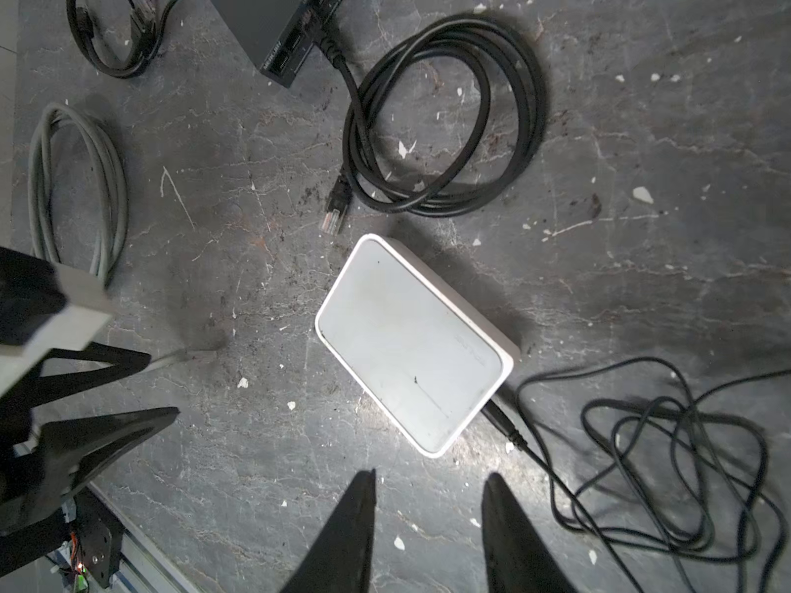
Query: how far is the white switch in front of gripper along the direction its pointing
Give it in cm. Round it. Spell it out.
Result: Eight centimetres
